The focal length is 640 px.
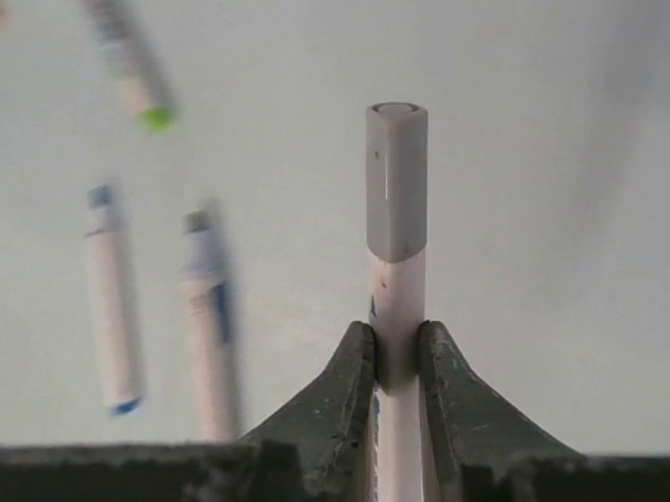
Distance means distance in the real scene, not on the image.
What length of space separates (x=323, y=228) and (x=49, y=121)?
151mm

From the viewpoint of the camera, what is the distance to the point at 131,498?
0.035 m

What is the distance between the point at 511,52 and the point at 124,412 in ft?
0.852

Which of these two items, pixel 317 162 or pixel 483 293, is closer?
pixel 483 293

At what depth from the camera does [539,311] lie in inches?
8.41

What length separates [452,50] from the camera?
207 millimetres

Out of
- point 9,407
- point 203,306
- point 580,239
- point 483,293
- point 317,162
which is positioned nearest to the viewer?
point 580,239

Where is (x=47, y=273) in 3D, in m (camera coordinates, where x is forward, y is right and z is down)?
(0.338, -0.145, 0.011)

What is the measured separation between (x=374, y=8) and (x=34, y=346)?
263mm

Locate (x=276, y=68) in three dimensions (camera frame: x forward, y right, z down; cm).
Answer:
(24.2, -2.1, -6.9)

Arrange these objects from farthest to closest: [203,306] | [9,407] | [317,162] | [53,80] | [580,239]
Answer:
[9,407] → [53,80] → [203,306] → [317,162] → [580,239]

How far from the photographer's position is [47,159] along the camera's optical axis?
0.317 m

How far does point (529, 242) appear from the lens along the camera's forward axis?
8.25 inches

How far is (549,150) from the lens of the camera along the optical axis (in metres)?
0.199

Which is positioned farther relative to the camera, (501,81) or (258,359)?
(258,359)

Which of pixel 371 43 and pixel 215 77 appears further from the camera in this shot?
pixel 215 77

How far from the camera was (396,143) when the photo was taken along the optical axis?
0.385ft

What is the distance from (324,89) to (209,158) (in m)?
0.062

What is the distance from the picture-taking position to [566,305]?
0.208 metres

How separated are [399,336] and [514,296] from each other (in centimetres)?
9.7

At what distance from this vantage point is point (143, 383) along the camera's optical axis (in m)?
0.323

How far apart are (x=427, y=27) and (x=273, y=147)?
77 millimetres

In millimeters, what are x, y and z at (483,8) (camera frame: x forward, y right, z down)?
(199, 48, -78)
